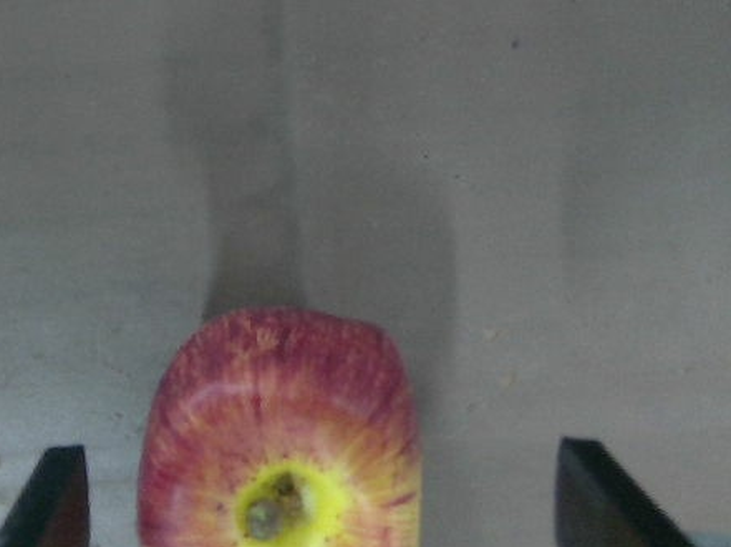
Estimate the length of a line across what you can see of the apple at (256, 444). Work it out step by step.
Physical size ≈ 5.5 cm
Endpoints: (145, 444), (418, 444)
Size in pixels = 418 − 145 = 273 px
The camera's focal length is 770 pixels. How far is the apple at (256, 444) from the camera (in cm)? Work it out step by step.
Distance = focal length × physical size / size in pixels = 770 × 5.5 / 273 = 15.5 cm
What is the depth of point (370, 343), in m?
0.17
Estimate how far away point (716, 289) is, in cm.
20.7
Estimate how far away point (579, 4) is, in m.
0.20
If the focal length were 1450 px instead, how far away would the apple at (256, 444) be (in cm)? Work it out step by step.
Distance = focal length × physical size / size in pixels = 1450 × 5.5 / 273 = 29.2 cm
